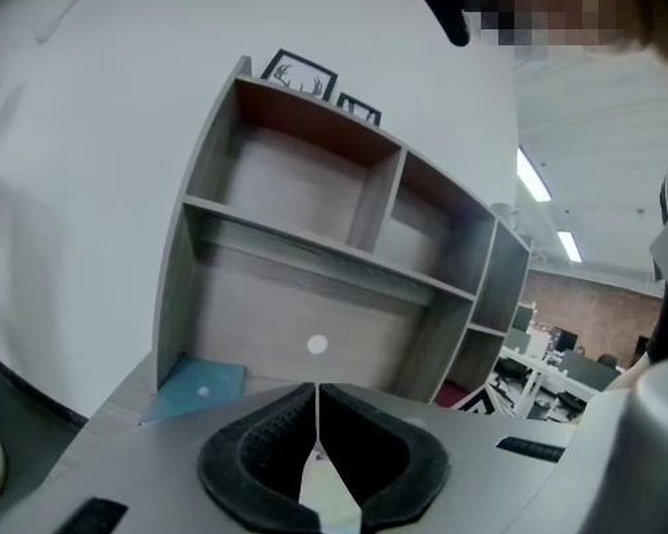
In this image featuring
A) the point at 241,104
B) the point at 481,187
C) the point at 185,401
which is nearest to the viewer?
the point at 185,401

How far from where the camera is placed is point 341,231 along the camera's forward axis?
44.6 cm

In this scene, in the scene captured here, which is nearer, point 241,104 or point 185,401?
point 185,401

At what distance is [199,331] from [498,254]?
0.930m

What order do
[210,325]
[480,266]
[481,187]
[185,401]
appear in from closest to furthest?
[185,401]
[210,325]
[480,266]
[481,187]

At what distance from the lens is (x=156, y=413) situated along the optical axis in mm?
193

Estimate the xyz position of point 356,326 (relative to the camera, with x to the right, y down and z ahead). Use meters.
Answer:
(0.056, 0.147, 0.486)

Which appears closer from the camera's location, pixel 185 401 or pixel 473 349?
pixel 185 401

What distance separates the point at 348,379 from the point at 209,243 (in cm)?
47.8

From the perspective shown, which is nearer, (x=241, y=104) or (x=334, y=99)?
(x=241, y=104)

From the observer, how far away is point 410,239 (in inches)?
20.13

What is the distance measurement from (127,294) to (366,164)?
0.596 meters

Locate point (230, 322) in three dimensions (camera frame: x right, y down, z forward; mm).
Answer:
(-221, 117, 387)

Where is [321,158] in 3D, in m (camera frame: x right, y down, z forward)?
(-0.024, -0.237, 0.415)

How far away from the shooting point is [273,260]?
1.330 ft

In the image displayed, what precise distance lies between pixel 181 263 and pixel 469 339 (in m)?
0.846

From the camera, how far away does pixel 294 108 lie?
297 mm

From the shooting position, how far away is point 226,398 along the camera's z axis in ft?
0.962

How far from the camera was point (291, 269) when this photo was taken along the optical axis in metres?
0.420

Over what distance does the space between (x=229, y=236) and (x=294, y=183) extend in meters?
0.173

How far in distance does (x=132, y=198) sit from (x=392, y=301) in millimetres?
642

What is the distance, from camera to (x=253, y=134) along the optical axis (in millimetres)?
363

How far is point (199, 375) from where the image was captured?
0.317 meters
